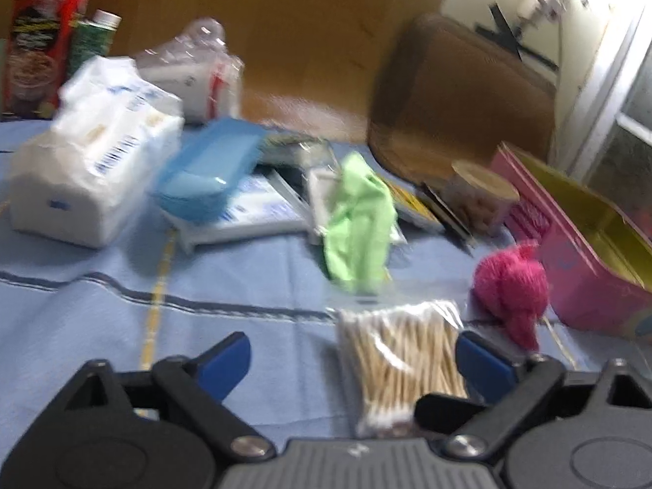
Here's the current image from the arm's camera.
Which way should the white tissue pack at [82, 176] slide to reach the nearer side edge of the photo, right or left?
Left.
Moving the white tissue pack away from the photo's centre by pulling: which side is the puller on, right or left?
Left.
